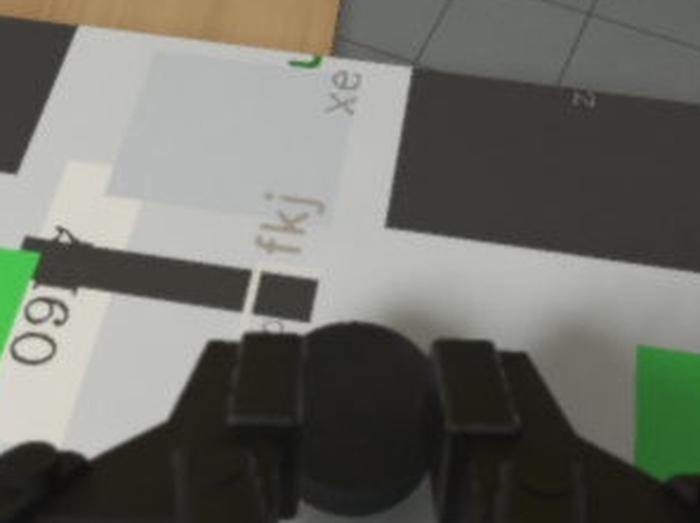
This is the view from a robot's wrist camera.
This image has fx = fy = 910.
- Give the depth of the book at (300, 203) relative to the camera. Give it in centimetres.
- 14 centimetres
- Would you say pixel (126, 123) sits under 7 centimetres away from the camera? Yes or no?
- no
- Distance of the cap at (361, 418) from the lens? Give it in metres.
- 0.11 metres
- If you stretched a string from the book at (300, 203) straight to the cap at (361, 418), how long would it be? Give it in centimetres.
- 4 centimetres
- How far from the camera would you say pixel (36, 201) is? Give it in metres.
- 0.14 metres
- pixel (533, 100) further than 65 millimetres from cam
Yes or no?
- yes
